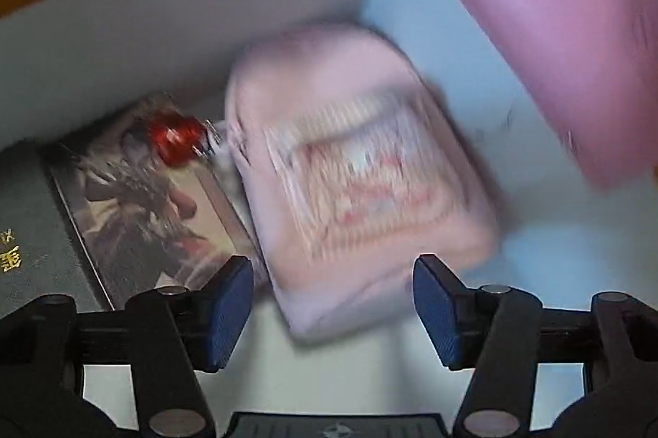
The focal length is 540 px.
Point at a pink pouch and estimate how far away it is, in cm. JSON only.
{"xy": [360, 180], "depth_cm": 18.6}
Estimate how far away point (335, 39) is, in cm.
20.8
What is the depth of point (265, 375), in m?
0.173
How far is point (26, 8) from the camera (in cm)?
11.7
